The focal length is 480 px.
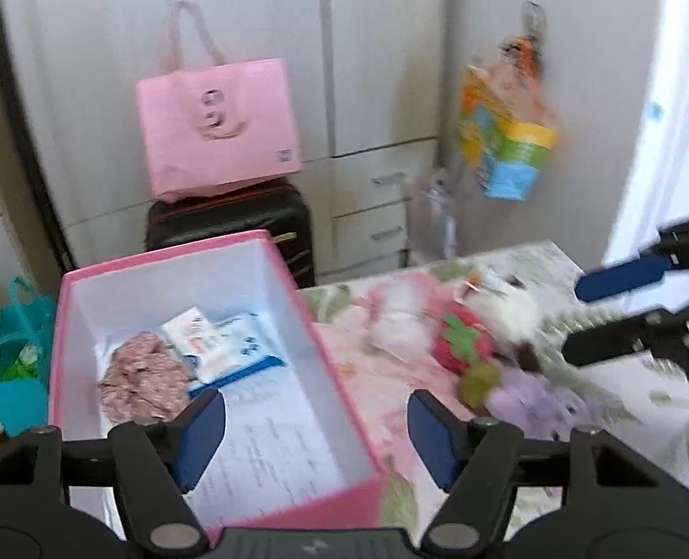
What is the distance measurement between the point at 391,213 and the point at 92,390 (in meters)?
1.141

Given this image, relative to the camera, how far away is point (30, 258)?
1.101m

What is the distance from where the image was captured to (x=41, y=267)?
1152 millimetres

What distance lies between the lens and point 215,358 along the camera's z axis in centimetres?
41.1

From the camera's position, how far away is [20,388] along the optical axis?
2.562 ft

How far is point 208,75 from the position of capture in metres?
0.887

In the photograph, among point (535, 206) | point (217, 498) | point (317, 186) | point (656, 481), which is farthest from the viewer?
point (317, 186)

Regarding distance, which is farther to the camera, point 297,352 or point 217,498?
point 297,352

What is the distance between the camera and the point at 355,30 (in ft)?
3.395

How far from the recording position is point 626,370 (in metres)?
0.458

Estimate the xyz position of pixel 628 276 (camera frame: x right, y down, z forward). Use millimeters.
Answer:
(160, -2, 233)

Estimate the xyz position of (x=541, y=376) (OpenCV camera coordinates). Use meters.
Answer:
(0.187, 0.090, 0.416)

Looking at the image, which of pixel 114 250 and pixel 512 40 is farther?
pixel 114 250

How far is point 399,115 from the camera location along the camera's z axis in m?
1.236

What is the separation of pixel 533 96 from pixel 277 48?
572 mm

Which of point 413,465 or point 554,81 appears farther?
point 554,81

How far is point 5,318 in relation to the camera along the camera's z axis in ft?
3.096

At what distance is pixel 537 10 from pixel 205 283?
0.888 metres

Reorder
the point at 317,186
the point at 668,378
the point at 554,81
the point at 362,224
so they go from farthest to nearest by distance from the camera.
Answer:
the point at 362,224
the point at 317,186
the point at 554,81
the point at 668,378

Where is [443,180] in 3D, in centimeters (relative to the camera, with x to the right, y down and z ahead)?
(29.0, -28.9, 134.6)

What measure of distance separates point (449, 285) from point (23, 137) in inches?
38.11

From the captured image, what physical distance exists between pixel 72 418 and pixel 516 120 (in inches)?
34.86

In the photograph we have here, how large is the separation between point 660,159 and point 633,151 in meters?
0.082
